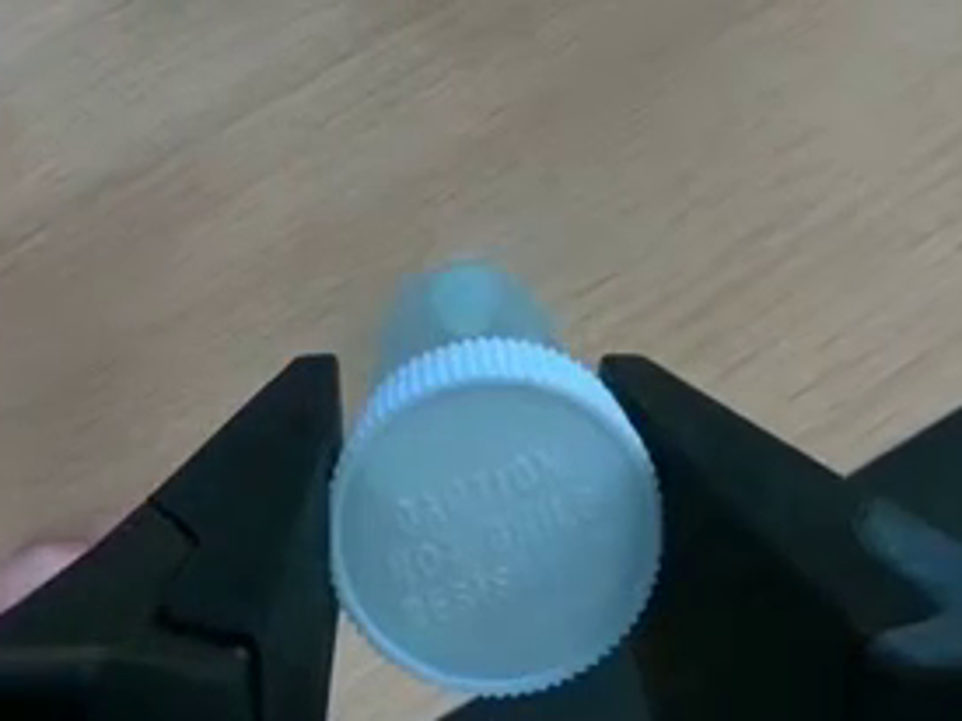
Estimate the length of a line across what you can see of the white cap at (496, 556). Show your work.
Real size ≈ 2.6 cm
Endpoints: (496, 341), (496, 691)
Size in the image = 691 − 341 = 350 px
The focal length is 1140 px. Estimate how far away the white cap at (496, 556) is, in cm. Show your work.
Depth = focal length × real size ÷ size in the image = 1140 × 2.6 ÷ 350 = 8.5 cm
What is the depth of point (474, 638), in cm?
8.5
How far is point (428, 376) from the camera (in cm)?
8.5
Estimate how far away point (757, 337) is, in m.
0.154
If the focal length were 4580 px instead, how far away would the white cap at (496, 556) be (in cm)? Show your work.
Depth = focal length × real size ÷ size in the image = 4580 × 2.6 ÷ 350 = 34.0 cm
